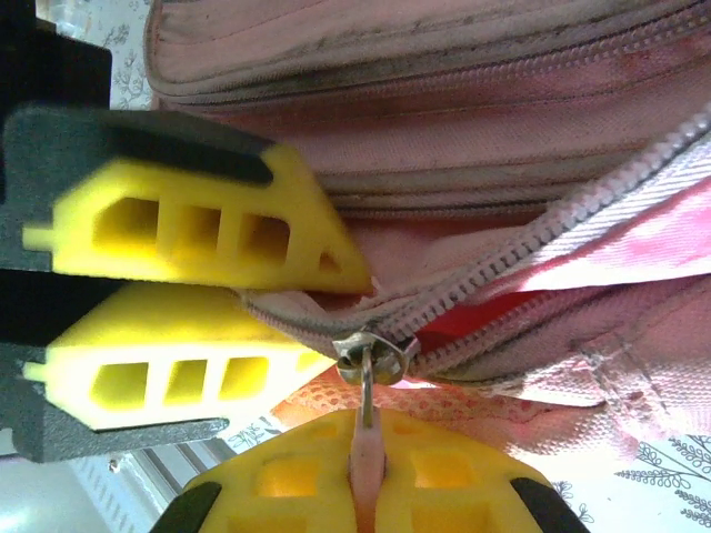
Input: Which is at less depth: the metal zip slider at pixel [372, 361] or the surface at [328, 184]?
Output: The metal zip slider at pixel [372, 361].
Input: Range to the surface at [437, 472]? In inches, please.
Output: 2.8 inches.
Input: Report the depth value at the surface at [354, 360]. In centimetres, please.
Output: 7.9 centimetres.
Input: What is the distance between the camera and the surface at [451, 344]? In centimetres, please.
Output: 8.5 centimetres.
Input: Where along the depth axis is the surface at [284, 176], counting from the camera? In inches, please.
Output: 3.2 inches.
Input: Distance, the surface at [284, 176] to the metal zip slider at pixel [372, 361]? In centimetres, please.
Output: 3.8 centimetres.
